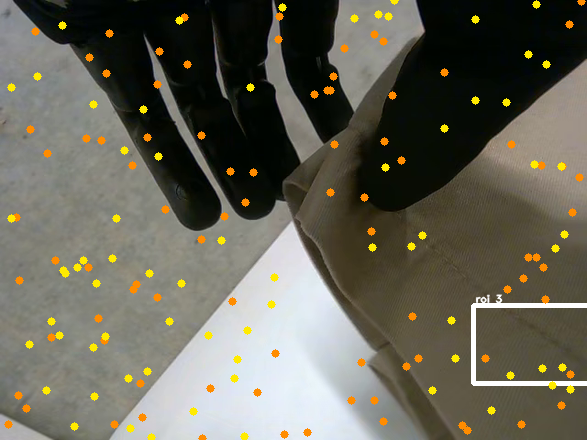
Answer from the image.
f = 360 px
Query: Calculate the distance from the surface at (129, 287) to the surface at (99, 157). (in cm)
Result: around 20.3 cm
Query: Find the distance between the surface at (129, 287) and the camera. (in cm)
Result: around 55.9 cm
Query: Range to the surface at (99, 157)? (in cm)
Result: around 52.8 cm
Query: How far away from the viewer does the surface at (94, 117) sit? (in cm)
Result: around 52.1 cm
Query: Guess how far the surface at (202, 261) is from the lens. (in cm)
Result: around 59.3 cm
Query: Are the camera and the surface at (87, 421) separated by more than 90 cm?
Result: no
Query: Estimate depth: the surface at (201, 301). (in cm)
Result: around 59.9 cm
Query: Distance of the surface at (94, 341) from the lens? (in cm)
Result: around 55.0 cm
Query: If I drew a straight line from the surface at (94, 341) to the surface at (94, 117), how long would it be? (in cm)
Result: around 33.8 cm
